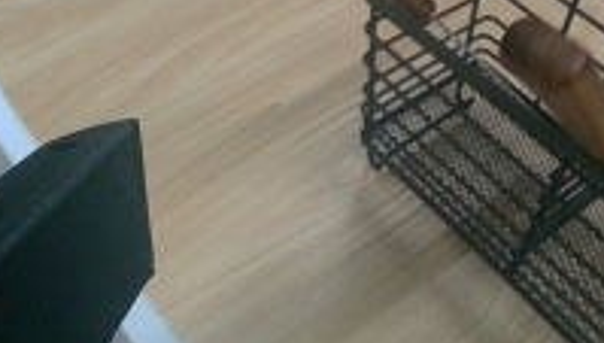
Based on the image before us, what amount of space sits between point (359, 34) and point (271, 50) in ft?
0.17

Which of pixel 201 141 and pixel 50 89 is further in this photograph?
pixel 50 89

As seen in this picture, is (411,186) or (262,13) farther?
(262,13)

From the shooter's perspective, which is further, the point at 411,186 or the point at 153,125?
the point at 153,125

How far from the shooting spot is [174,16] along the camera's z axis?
403mm

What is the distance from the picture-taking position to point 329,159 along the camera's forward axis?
33.6cm

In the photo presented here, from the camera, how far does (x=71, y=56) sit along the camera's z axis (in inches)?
15.26

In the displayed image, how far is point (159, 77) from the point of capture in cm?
37.5

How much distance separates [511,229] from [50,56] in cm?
27.1

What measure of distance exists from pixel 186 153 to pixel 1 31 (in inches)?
5.90

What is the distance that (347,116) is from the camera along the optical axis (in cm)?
35.2

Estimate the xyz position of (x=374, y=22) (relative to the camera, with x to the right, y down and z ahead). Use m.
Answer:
(0.028, -0.057, 0.247)

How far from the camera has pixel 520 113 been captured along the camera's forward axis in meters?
0.19

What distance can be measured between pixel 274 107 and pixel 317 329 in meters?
0.13

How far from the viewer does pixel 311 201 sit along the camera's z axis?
0.32 m

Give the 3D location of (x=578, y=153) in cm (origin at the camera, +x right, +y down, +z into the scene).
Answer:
(7.8, -0.5, 17.8)

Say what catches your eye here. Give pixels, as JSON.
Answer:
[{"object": "wooden-handled utensil", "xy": [569, 95]}]

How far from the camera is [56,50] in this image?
39.2 cm
